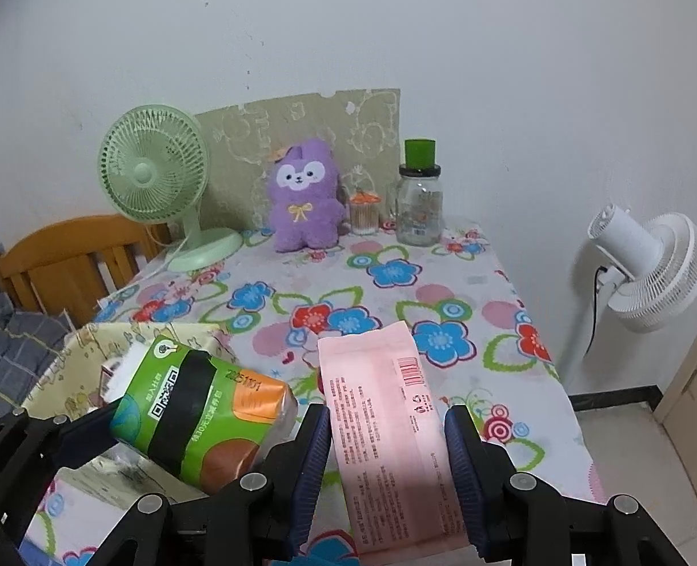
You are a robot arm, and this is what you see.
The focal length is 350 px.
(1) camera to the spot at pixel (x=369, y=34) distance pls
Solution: about 22.0 inches
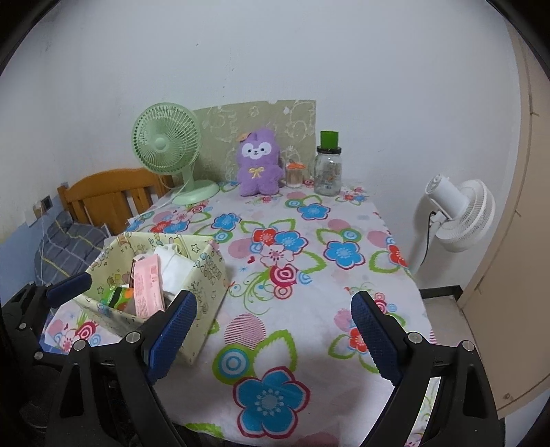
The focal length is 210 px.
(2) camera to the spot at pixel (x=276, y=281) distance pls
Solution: about 13.4 inches
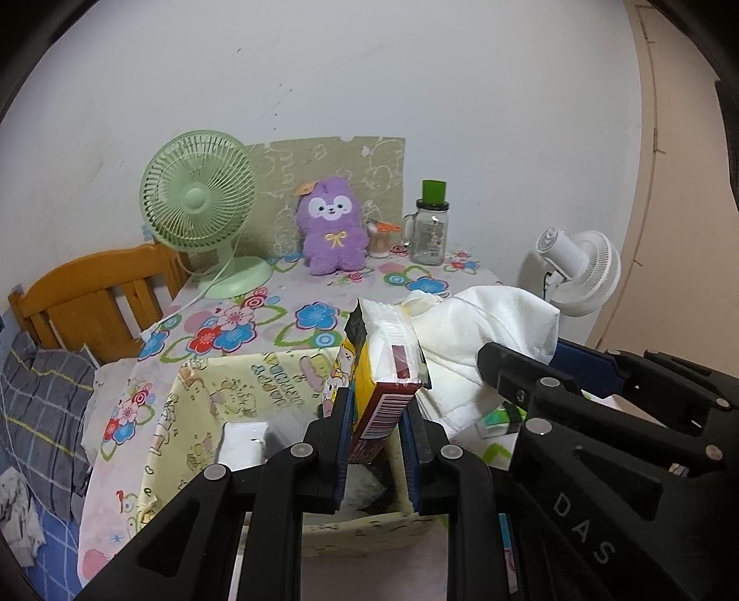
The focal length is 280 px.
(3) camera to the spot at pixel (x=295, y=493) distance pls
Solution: about 2.5 inches
